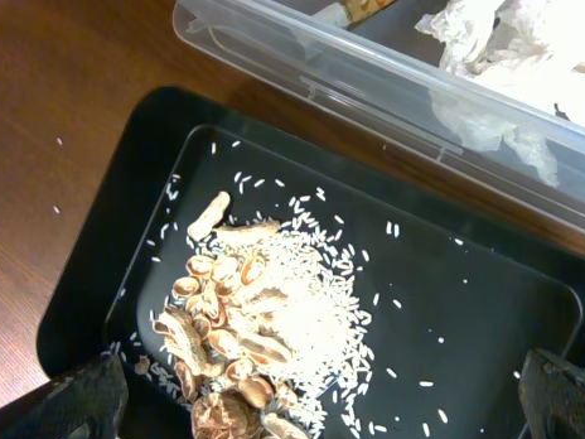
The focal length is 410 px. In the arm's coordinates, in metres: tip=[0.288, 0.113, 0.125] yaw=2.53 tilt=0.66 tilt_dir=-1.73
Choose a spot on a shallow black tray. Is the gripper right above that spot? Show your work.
Shallow black tray: at (540, 298)
Where the gripper would land: (401, 323)
Error right in the image ≈ 0.067 m
Error up in the image ≈ 0.014 m
Image right, in the arm's axes = (cos(yaw), sin(yaw)) = (cos(2.53), sin(2.53)) = (-0.819, 0.574)
Image up, in the arm's axes = (-sin(yaw), cos(yaw)) = (-0.574, -0.819)
Move = error right × image right + error up × image up = 0.067 × (-0.819, 0.574) + 0.014 × (-0.574, -0.819) = (-0.063, 0.027) m
Goal = tip + move = (0.288, 0.113) + (-0.063, 0.027) = (0.225, 0.140) m
Distance to move = √((-0.063)² + 0.027²) = 0.069 m
Lined up (within 0.02 m)? 0.069 ≥ 0.02, so no
